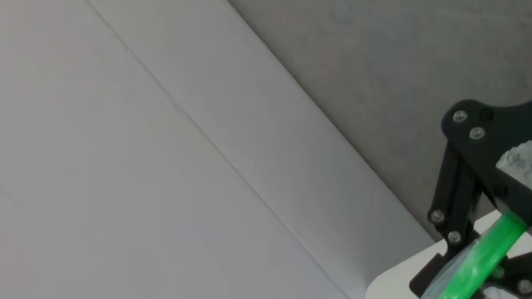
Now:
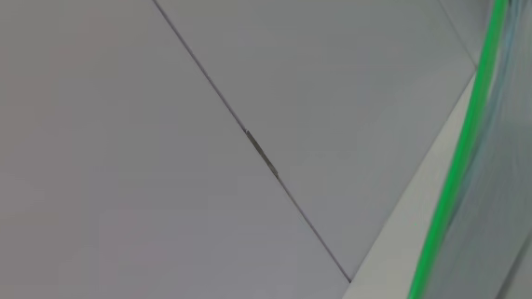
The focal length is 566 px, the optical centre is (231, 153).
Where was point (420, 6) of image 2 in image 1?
[291, 261]
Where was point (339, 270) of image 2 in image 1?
out of view
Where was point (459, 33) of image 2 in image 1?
[333, 276]
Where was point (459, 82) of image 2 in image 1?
out of view
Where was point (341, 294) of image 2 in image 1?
out of view
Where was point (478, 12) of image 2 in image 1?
[345, 251]
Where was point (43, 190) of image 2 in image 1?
out of view
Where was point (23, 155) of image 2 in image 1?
out of view
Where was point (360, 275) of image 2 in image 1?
out of view
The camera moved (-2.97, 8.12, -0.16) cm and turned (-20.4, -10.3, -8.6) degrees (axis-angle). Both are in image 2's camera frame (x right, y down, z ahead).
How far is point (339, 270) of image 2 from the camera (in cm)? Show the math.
In image 1: out of view, so can't triangulate
Estimated depth ≈ 53.8 cm
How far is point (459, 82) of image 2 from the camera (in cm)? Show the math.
In image 1: out of view, so can't triangulate
Estimated depth ≈ 74.0 cm
